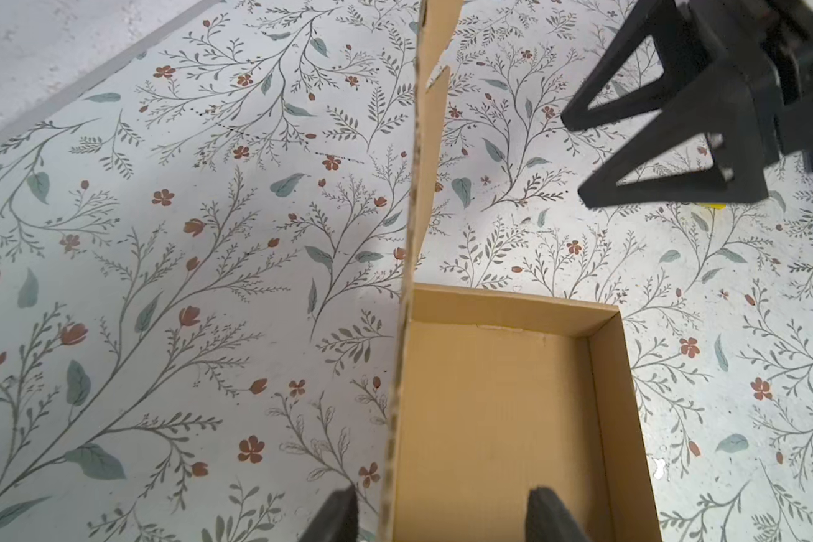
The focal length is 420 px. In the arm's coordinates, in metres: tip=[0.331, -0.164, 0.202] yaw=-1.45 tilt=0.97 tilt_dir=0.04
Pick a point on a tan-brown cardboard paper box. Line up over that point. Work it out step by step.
Tan-brown cardboard paper box: at (512, 412)
Spot straight below the gripper: (414, 511)
Gap right in the image: about 0.068 m
Gap up in the image: about 0.058 m
Image right, in the arm's axes = (cos(yaw), sin(yaw)) = (cos(-1.45), sin(-1.45)) = (0.121, -0.993)
Image up, in the arm's axes = (-sin(yaw), cos(yaw)) = (0.993, 0.121)
Move = gap right * image right + gap up * image up = 0.068 * (0.121, -0.993) + 0.058 * (0.993, 0.121) = (0.066, -0.061) m
Goal = tip + move = (0.331, -0.164) + (0.066, -0.061) = (0.397, -0.225) m
Distance to move = sqrt(0.066^2 + (-0.061)^2) = 0.090 m
Already lined up (within 0.02 m)? 0.090 >= 0.02, so no
